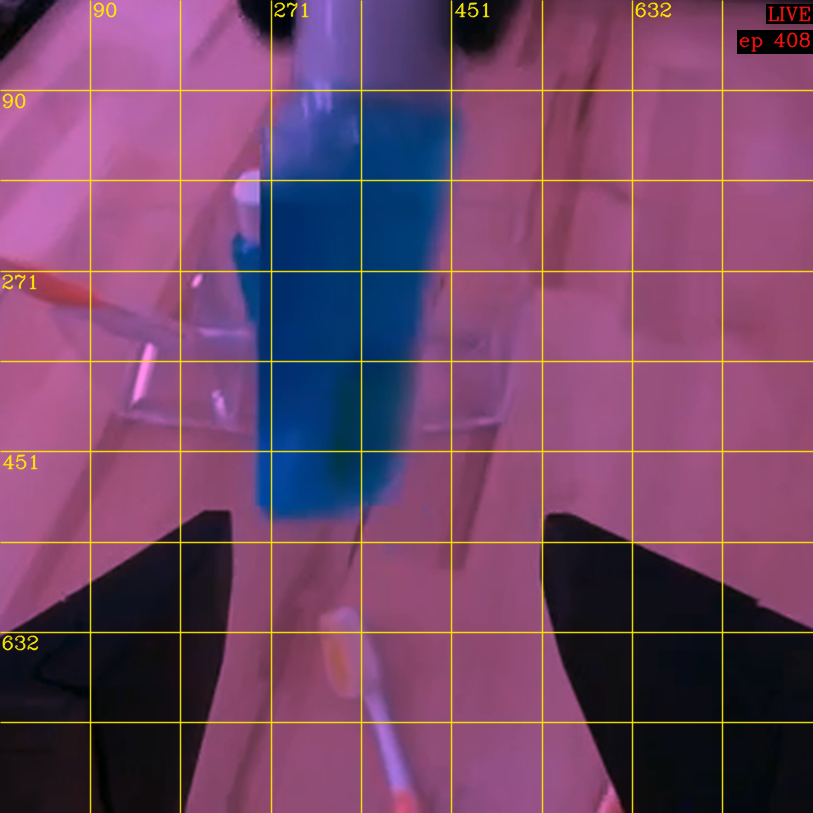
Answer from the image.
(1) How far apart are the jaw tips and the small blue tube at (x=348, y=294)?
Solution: 3.7cm
